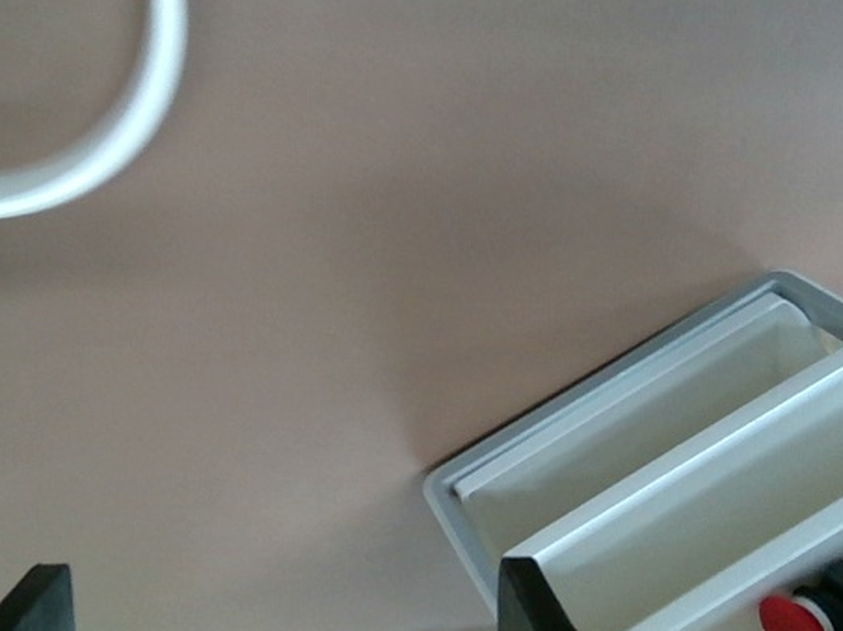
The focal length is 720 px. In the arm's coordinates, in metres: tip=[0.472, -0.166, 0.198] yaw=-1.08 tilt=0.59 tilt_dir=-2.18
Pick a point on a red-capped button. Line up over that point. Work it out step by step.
Red-capped button: at (823, 611)
Where the gripper would land: (175, 194)
Offset right in the picture ≈ 0.271 m
Offset up in the picture ≈ -0.189 m
Picture right, in the arm's axes = (cos(yaw), sin(yaw)) = (cos(-1.08), sin(-1.08)) = (0.471, -0.882)
Picture up, in the arm's axes = (-sin(yaw), cos(yaw)) = (0.882, 0.471)
Move = offset right · picture right + offset up · picture up = 0.271 · (0.471, -0.882) + (-0.189) · (0.882, 0.471) = (-0.039, -0.328) m
Target = tip + move = (0.472, -0.166) + (-0.039, -0.328) = (0.433, -0.494) m
Length of the move = √((-0.039)² + (-0.328)²) = 0.330 m
Lined up before the move (within 0.02 m)? 0.330 ≥ 0.02, so no
